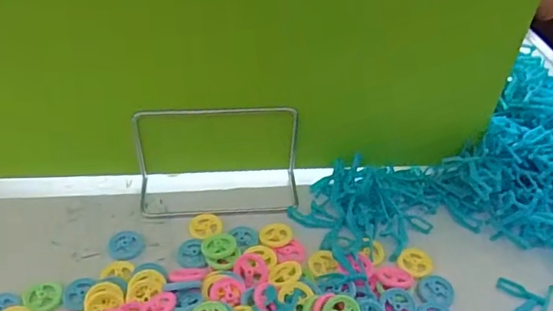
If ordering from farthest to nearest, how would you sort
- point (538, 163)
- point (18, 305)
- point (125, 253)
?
point (538, 163) > point (125, 253) > point (18, 305)

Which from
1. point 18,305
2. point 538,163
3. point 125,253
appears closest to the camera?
point 18,305

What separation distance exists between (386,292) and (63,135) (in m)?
0.377

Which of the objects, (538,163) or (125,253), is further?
(538,163)

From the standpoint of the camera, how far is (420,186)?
20.13 inches

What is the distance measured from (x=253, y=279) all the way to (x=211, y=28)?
0.272 m

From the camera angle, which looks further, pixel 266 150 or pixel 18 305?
pixel 266 150

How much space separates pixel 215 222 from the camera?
0.478 meters

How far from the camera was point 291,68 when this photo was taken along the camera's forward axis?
553mm

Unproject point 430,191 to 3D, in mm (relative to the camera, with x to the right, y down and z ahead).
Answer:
(152, 36, 517)

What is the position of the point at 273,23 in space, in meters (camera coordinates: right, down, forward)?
(-0.004, -0.139, 0.550)

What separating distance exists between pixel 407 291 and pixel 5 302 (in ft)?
1.034

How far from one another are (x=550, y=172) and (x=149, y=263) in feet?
1.231

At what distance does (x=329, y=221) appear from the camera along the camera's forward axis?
0.480m

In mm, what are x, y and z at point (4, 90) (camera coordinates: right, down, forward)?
(-273, -65, 523)

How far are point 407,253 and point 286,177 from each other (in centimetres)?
14.2

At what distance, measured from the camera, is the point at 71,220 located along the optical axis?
47.8 centimetres

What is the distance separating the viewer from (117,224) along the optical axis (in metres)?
0.474

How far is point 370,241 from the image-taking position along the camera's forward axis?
460 millimetres

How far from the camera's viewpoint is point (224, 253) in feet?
1.448

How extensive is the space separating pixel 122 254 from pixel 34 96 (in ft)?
0.689

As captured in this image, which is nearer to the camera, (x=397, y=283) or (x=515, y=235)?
(x=397, y=283)

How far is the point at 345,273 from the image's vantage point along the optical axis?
1.388 ft
